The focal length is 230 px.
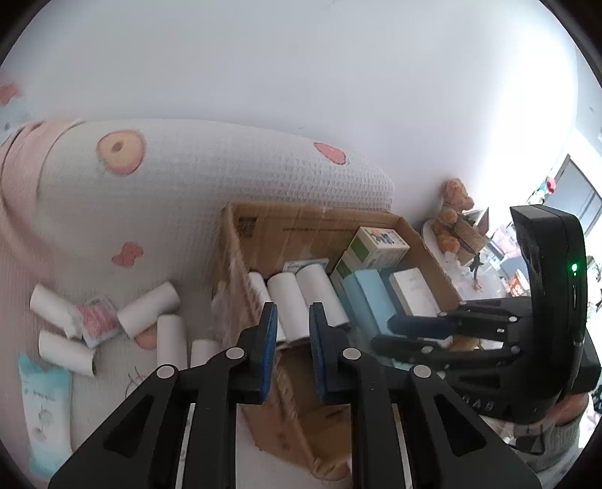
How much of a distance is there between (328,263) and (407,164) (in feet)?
1.188

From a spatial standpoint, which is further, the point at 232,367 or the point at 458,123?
the point at 458,123

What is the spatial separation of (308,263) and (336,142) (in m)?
0.229

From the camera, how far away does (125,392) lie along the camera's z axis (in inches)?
8.14

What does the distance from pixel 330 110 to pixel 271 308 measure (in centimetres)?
35.7

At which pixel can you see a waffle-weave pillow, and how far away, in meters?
(226,169), 0.240 meters

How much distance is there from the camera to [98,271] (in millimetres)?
249

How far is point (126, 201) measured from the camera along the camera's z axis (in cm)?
20.4

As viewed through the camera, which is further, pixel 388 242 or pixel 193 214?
pixel 388 242

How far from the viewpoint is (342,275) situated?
38.1 cm

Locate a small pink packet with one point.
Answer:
(96, 320)

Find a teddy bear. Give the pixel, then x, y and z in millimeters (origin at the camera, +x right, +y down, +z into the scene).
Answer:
(452, 214), at (520, -117, 647)

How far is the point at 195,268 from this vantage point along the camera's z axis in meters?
0.322

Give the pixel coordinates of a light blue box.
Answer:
(373, 297)

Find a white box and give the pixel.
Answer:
(414, 293)

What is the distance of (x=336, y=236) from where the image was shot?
34.8cm

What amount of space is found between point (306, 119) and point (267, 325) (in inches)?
13.53

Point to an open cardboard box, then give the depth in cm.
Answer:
(301, 226), 30.4 cm

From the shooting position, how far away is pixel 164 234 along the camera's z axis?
260mm

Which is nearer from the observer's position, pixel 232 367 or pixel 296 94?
pixel 232 367

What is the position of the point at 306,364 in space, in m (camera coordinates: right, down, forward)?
(0.015, 0.175, 0.324)

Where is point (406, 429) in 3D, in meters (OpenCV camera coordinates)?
(0.036, 0.058, 0.052)

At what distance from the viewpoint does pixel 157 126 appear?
19.2cm
